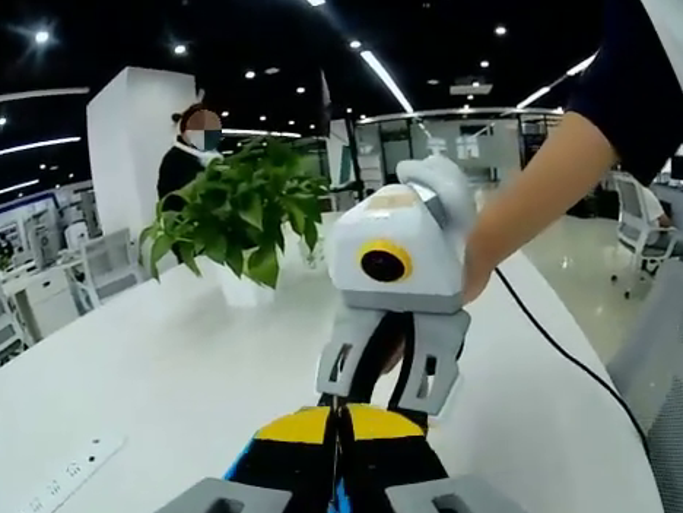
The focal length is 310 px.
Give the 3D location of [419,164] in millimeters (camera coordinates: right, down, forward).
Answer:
(45, -53, 167)

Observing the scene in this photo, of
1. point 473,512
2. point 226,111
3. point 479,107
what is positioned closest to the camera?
point 473,512

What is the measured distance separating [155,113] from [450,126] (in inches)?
193.94

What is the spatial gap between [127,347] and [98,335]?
6.22 inches

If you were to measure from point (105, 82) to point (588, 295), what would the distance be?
18.299ft

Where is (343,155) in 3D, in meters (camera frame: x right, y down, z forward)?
(0.015, -0.646, 1.905)

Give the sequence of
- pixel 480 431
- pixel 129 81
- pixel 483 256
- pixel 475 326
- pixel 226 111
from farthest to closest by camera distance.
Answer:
pixel 226 111, pixel 129 81, pixel 475 326, pixel 480 431, pixel 483 256

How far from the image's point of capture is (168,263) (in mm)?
2277

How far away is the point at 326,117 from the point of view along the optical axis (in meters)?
1.816

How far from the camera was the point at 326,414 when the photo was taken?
0.102m

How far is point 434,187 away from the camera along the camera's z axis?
15.6cm

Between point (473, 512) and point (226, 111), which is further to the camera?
point (226, 111)

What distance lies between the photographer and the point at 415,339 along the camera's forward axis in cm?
16.9

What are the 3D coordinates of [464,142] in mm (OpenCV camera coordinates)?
(2346, -2178, 5265)

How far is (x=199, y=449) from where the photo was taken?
26.0cm

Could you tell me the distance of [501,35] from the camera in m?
3.077

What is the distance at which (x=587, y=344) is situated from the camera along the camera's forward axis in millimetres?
322

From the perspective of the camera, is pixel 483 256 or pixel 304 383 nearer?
pixel 483 256

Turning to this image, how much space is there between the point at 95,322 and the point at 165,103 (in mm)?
3142

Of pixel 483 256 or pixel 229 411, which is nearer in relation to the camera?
pixel 483 256

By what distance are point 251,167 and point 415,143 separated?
18.346 feet

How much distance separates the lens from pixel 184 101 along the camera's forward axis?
3013 millimetres

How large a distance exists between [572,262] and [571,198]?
3.500 meters
